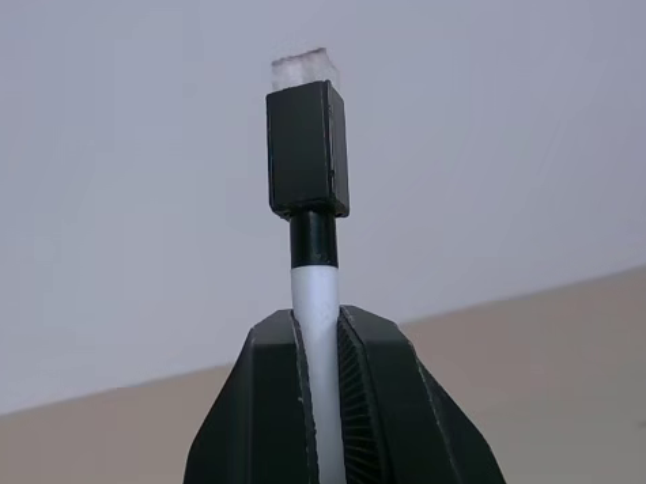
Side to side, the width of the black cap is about 1.6 cm.
